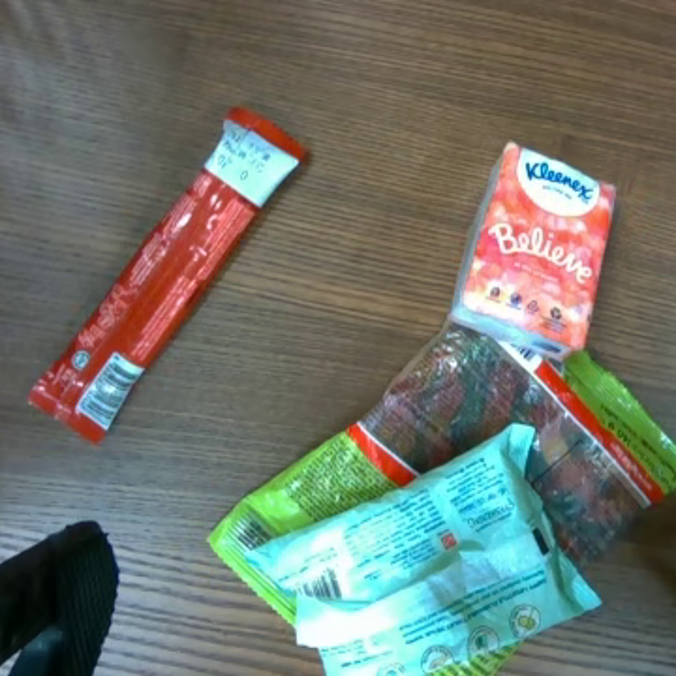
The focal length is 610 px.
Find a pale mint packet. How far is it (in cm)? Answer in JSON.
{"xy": [440, 562], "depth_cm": 23.4}
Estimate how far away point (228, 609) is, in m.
0.277
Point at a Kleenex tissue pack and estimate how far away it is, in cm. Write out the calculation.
Position in the image: (534, 248)
Edges: (474, 231), (599, 273)
Span in the image = √((599 - 474)² + (273 - 231)²) = 132 px
True span ≈ 5.2 cm
Depth = focal length × true span / span in the image = 610 × 5.2 / 132 = 24.0 cm
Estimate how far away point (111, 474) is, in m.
0.264
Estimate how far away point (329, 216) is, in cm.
26.3
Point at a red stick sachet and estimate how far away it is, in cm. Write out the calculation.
Position in the image: (166, 269)
Edges: (63, 421), (273, 126)
Span in the image = √((273 - 63)² + (421 - 126)²) = 362 px
True span ≈ 15.1 cm
Depth = focal length × true span / span in the image = 610 × 15.1 / 362 = 25.4 cm
